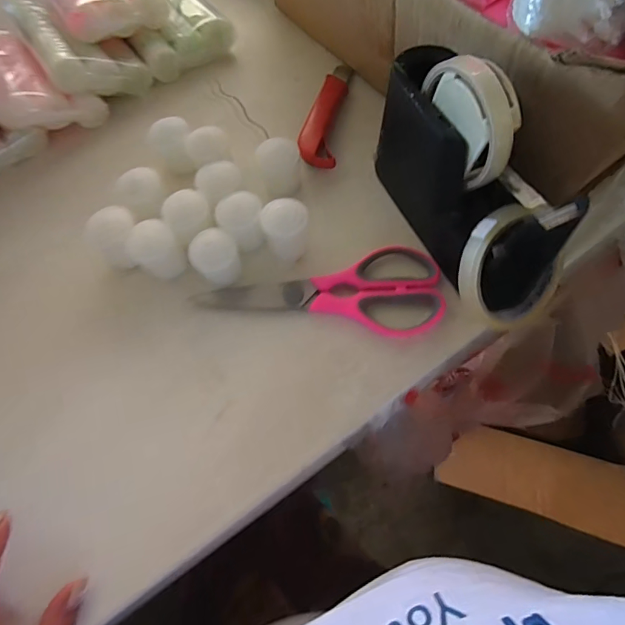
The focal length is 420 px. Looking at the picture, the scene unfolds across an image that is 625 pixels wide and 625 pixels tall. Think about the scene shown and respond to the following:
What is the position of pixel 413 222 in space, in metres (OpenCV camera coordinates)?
(0.088, -0.079, 0.369)

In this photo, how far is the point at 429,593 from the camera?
23.5cm

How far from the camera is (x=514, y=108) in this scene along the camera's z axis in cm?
25.9

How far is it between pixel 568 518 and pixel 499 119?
0.699 m

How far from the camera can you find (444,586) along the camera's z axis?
23.8 cm

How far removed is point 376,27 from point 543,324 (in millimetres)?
350

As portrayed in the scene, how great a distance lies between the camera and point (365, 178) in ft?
1.299

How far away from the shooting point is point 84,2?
409mm

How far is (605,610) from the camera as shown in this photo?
210mm

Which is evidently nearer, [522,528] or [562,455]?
[562,455]

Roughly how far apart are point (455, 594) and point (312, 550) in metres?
0.214

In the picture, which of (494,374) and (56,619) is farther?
(494,374)

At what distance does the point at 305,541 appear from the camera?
417 mm

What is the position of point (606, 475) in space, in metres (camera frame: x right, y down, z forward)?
(0.515, 0.285, 0.742)

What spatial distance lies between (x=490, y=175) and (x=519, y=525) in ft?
2.900

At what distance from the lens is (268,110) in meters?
0.442

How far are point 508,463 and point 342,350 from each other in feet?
1.836

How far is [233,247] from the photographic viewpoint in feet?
1.118

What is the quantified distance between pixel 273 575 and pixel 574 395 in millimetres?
359

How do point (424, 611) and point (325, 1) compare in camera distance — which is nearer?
point (424, 611)

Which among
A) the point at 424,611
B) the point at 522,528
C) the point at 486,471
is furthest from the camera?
the point at 522,528

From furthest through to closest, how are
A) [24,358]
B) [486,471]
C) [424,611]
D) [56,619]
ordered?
[486,471] > [24,358] > [56,619] > [424,611]

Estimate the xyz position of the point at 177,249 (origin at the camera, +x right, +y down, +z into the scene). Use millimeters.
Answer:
(-111, -52, 348)
